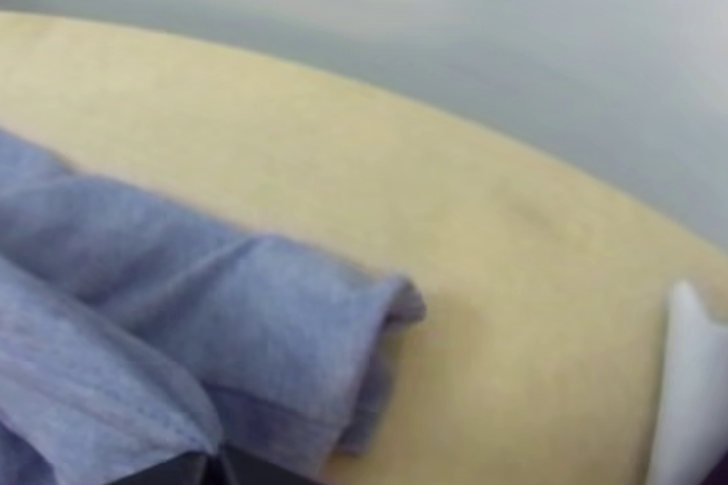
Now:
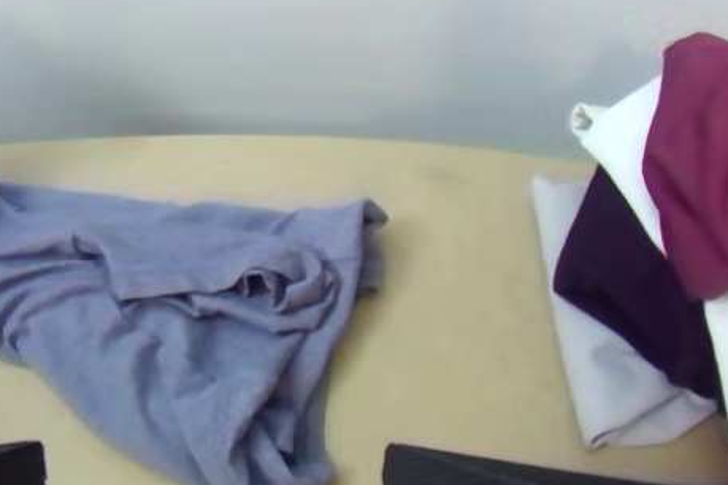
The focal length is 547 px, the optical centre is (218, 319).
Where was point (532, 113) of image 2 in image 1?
[662, 128]
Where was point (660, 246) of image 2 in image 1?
out of view
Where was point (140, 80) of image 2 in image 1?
out of view
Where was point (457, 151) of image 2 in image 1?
[566, 177]
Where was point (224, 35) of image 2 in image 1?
out of view
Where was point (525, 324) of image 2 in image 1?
out of view
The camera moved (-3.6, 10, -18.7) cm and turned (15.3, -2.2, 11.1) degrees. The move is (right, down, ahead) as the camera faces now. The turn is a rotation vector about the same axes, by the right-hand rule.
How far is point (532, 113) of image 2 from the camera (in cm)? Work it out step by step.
In image 1: (662, 128)
Lens distortion: too large to triangulate
Depth by eye ≈ 47.1 cm
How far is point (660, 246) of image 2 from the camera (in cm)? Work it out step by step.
In image 1: out of view, so can't triangulate
Depth by eye ≈ 21.6 cm
